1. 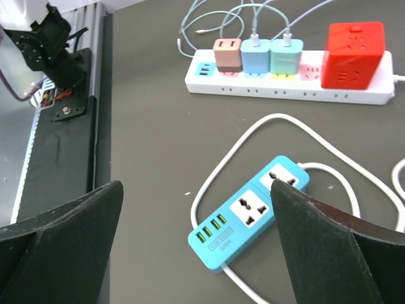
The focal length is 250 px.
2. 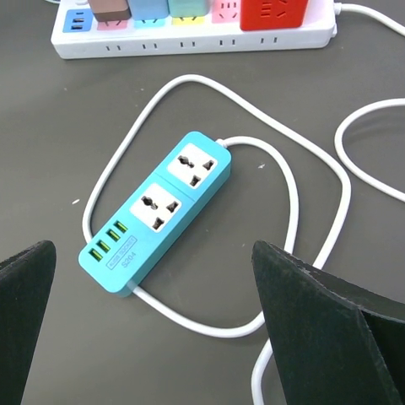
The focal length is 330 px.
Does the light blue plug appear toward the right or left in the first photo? Right
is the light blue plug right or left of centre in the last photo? Left
